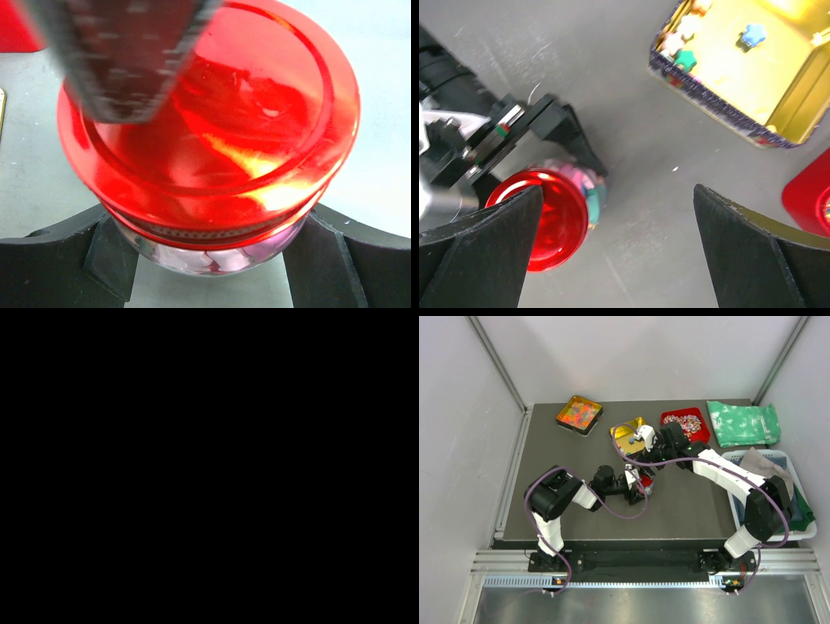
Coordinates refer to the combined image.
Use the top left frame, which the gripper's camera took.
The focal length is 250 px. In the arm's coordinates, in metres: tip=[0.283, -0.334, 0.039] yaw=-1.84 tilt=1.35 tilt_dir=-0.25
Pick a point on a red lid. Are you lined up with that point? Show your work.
Red lid: at (212, 122)
Spot straight below the gripper: (210, 186)
Error right in the image ≈ 0.008 m
Error up in the image ≈ -0.021 m (measured in the arm's xy plane; from this camera angle, the point appears above the landing spot)
Image right, in the arm's axes = (cos(yaw), sin(yaw)) = (cos(-1.84), sin(-1.84)) = (-0.266, -0.964)
Image up, in the arm's axes = (-sin(yaw), cos(yaw)) = (0.964, -0.266)
Move = error right · image right + error up · image up = 0.008 · (-0.266, -0.964) + (-0.021) · (0.964, -0.266) = (-0.022, -0.002) m
New position = tip + move = (0.283, -0.334) + (-0.022, -0.002) = (0.261, -0.336) m
Length of the move = √((-0.022)² + (-0.002)²) = 0.022 m
Lined up (within 0.02 m)? 0.022 ≥ 0.02, so no
